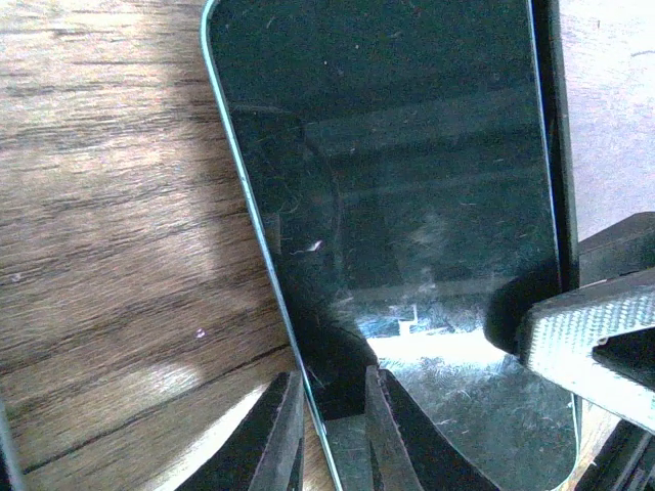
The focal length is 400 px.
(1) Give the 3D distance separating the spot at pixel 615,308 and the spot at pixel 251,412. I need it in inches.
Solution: 3.3 inches
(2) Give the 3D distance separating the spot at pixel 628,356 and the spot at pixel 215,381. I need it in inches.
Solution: 4.0 inches
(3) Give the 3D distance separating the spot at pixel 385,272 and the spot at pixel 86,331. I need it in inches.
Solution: 2.5 inches
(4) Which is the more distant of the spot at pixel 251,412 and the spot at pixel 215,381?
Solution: The spot at pixel 215,381
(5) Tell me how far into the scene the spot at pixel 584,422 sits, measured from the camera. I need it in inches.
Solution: 9.7 inches
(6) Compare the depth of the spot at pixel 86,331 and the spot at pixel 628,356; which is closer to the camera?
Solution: The spot at pixel 86,331
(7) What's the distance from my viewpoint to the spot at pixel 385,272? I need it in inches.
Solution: 3.8 inches
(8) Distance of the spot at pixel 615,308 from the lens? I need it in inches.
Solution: 3.6 inches
